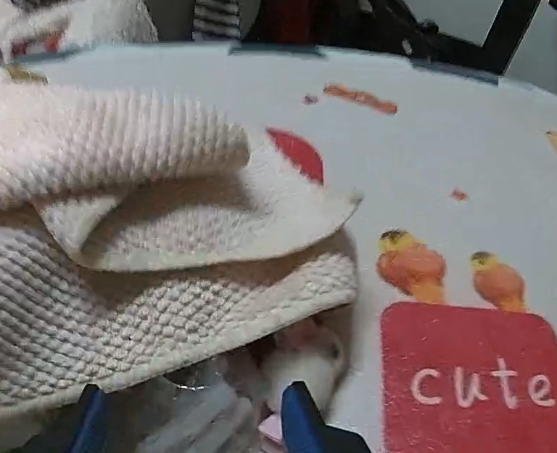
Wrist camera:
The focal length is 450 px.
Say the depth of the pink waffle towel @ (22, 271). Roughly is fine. about 4 inches
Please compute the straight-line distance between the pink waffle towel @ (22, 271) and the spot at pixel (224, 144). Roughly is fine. about 3 inches
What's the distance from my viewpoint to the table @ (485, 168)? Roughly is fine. about 11 inches
